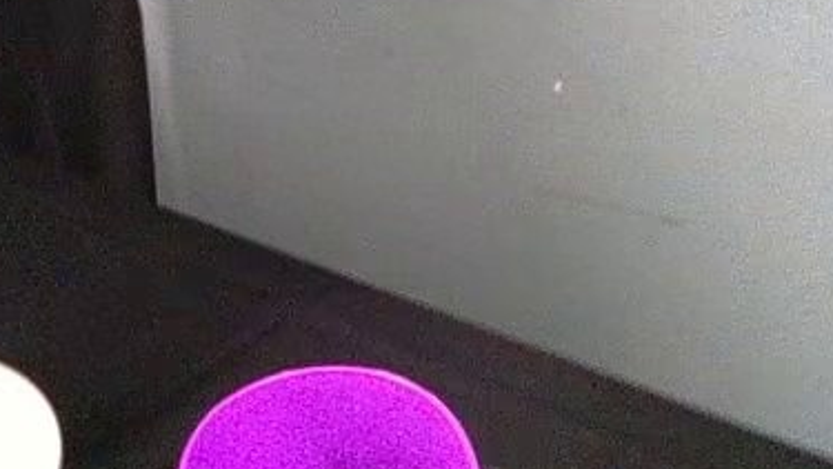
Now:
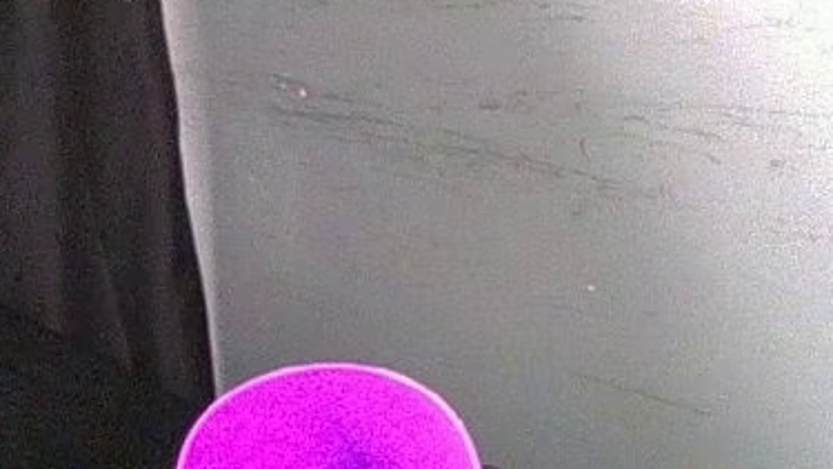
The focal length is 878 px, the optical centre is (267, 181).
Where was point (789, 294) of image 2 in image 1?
[780, 74]
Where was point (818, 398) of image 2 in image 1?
[802, 195]
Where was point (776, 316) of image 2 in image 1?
[763, 102]
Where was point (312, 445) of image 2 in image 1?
moved
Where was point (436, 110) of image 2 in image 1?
out of view
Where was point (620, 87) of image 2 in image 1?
out of view
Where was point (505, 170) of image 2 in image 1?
out of view
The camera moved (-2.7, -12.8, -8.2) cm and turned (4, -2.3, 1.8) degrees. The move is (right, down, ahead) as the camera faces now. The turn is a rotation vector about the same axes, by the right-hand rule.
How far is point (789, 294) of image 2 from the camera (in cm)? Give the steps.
Same point in image 1: (780, 74)
Lens distortion: small
Without the rotation = (780, 74) rotated by (-4, 2.3, -1.8) degrees = (822, 117)
Disparity in y = 117 − 294 = -177 px
Pixels from centre = 117 − 181 = -64 px
Depth = (focal length × move down − pixels from centre × move ahead) / disparity = (878 × (-12.8) − (-64) × (-8.2)) / (-177) = (-11238.4 − 524.8) / (-177) = -11763.2 / (-177) = 66.5 cm
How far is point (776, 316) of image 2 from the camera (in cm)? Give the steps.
Same point in image 1: (763, 102)
Lens distortion: small
Without the rotation = (763, 102) rotated by (-4, 2.3, -1.8) degrees = (806, 146)
Disparity in y = 146 − 316 = -170 px
Pixels from centre = 146 − 181 = -35 px
Depth = (focal length × move down − pixels from centre × move ahead) / disparity = (878 × (-12.8) − (-35) × (-8.2)) / (-170) = (-11238.4 − 287) / (-170) = -11525.4 / (-170) = 67.8 cm
